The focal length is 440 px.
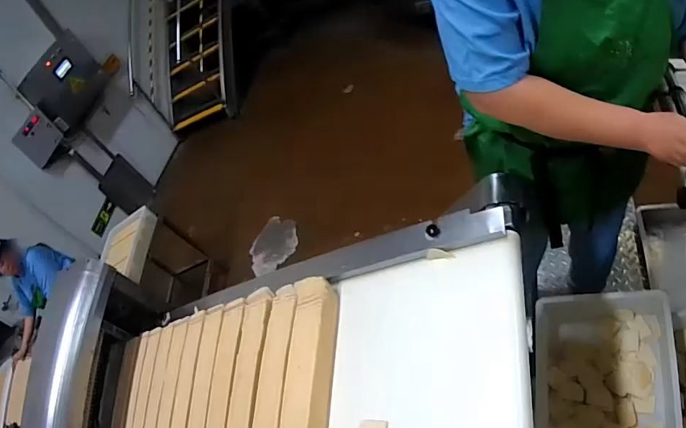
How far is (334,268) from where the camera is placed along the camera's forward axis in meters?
0.954

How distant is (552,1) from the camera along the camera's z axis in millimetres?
510

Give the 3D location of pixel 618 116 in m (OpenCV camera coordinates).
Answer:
(0.377, -0.159, 0.536)

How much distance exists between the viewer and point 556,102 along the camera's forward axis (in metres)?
0.558

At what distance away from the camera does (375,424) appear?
0.689m

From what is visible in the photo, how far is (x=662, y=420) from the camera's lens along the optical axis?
35.07 inches

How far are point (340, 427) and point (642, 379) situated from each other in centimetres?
92.3

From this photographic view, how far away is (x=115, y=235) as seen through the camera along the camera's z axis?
2.423 meters

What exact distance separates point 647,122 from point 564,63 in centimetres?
15.0

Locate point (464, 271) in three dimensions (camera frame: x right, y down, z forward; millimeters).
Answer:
(215, 102, 756)

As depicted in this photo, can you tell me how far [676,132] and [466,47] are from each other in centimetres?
32.1

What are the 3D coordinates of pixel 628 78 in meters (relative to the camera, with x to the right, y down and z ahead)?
(0.429, -0.244, 0.581)

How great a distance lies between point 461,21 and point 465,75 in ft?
0.263

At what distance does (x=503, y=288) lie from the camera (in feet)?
2.297

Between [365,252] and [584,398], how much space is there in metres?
0.780

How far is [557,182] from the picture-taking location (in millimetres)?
829

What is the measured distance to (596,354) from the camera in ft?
3.525
